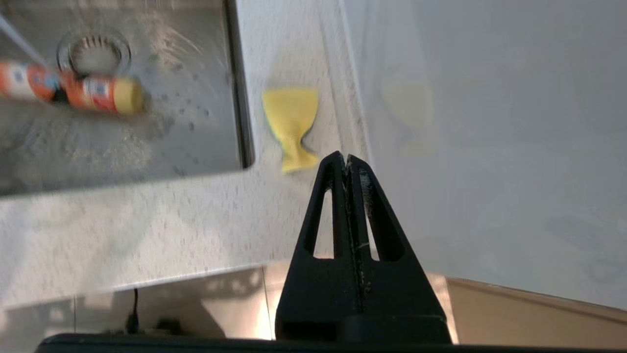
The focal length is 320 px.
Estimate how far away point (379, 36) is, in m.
0.27
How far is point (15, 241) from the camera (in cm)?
30.3
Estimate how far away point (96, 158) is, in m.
0.55
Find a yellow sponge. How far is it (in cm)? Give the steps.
Position in the image: (291, 124)
Edge pixels: (289, 86), (295, 171)
Span in pixels = √((295 − 289)² + (171 − 86)²) = 85 px
True span ≈ 10.1 cm
Distance from the camera = focal length × true span ÷ span in pixels = 320 × 10.1 ÷ 85 = 38.0 cm
